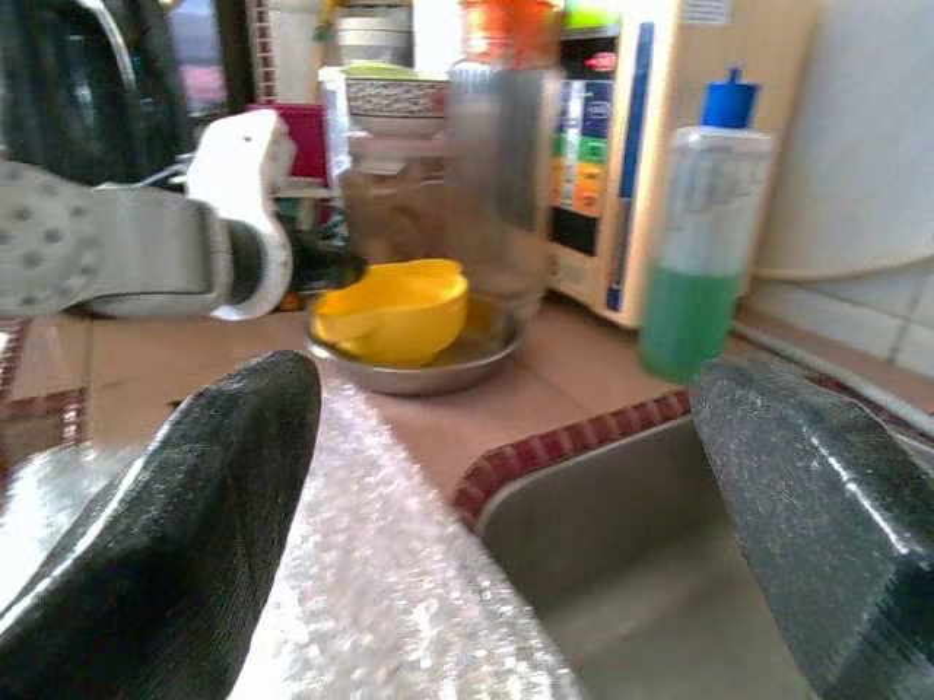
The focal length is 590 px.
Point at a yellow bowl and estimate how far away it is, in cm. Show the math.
Pixel: (403, 312)
Opposite edges: (313, 325), (465, 307)
Span in pixels = √((465 − 313)² + (325 − 307)²) = 153 px
Real span ≈ 10.7 cm
Depth = focal length × real span / span in pixels = 590 × 10.7 / 153 = 41.3 cm
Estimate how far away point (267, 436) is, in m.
0.075
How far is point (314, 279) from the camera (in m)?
0.352
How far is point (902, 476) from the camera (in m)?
0.062
